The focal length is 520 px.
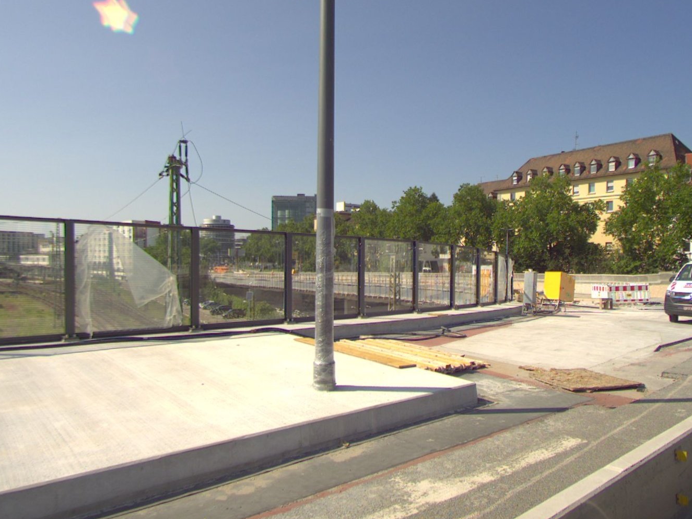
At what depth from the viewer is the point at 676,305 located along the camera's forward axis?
1577 cm

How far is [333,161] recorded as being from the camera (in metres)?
5.64

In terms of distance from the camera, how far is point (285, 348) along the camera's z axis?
7.82 m

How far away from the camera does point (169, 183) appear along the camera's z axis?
20616 millimetres

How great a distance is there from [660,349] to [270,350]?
817cm

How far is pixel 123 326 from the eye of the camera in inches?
343

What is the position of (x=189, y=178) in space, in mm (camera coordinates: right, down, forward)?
(-5952, -2955, 20022)

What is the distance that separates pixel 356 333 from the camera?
35.8 feet

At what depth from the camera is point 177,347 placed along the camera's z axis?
772cm

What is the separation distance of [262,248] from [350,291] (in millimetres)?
47370

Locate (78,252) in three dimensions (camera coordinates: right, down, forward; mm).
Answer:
(-4151, -94, 8211)

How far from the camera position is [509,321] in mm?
14230

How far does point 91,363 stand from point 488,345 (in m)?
6.90

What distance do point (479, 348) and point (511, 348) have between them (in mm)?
626

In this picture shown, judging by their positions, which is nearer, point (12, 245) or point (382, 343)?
point (12, 245)

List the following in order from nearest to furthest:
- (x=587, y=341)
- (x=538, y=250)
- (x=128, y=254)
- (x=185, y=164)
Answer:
(x=128, y=254) → (x=587, y=341) → (x=185, y=164) → (x=538, y=250)

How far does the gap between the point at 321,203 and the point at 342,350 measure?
2842 mm

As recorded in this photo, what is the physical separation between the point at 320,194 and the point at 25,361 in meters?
4.29

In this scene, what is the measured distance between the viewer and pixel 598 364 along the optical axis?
337 inches

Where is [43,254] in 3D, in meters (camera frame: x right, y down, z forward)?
(-4.55, -0.07, 8.00)

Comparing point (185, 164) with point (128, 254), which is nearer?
point (128, 254)

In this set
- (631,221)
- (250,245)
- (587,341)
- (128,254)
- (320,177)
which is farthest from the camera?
(631,221)
